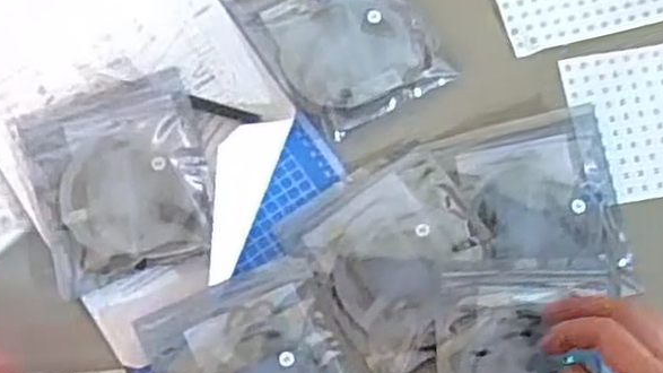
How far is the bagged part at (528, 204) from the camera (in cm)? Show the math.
Opposite edges: (586, 106), (627, 283)
True span ≈ 13.3 cm
Span in the image = √((627 - 586)² + (283 - 106)²) = 182 px
Focal length ≈ 800 px
Distance from the camera = focal length × true span / span in the image = 800 × 13.3 / 182 = 58.5 cm
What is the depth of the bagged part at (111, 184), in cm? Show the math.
Opposite edges: (85, 94), (141, 270)
True span ≈ 13.7 cm
Span in the image = √((141 - 85)² + (270 - 94)²) = 185 px
Distance from the camera = focal length × true span / span in the image = 800 × 13.7 / 185 = 59.2 cm
